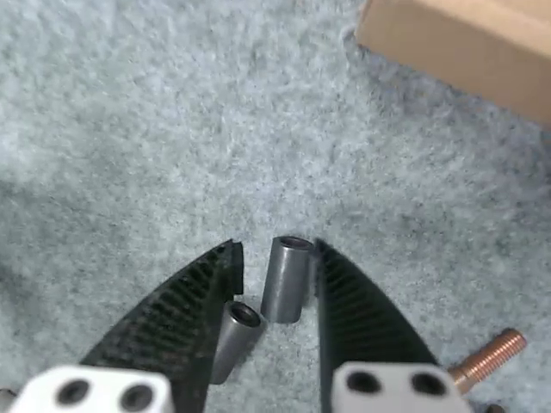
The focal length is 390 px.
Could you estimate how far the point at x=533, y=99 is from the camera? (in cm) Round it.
12 centimeters or so.
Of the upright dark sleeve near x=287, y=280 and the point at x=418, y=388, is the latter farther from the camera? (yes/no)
no
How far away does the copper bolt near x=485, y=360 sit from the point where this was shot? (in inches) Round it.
Close to 6 inches.
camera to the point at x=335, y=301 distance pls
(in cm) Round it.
It's 10 centimeters away.
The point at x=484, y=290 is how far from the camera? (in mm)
The point at x=484, y=290 sits about 159 millimeters away.
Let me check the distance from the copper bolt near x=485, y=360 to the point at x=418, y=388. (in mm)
103 millimeters or so.
